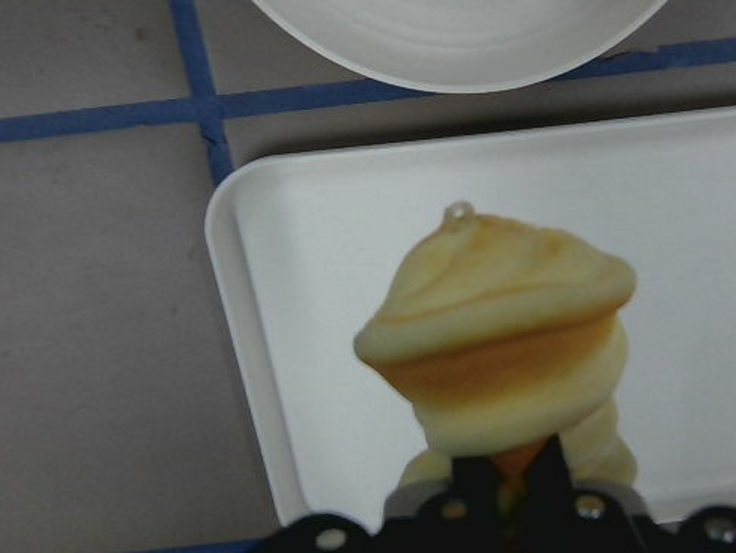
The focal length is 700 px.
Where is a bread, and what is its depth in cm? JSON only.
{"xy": [497, 334], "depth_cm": 12.7}
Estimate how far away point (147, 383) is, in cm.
33.5
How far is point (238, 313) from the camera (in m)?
0.314
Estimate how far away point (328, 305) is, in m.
0.322
